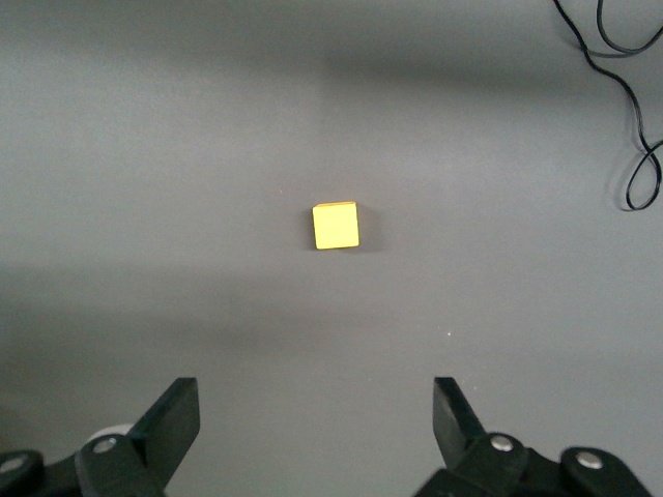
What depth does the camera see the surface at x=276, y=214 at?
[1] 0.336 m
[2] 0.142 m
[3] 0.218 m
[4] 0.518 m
[4]
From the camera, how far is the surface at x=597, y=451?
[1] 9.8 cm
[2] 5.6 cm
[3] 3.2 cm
[1]
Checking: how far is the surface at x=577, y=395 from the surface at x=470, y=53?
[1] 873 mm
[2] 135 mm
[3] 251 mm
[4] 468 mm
[4]
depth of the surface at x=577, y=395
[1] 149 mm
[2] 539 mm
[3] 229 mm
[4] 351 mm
[2]
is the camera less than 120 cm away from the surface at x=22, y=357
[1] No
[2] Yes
[2]
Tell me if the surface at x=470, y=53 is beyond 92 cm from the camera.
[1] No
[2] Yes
[1]
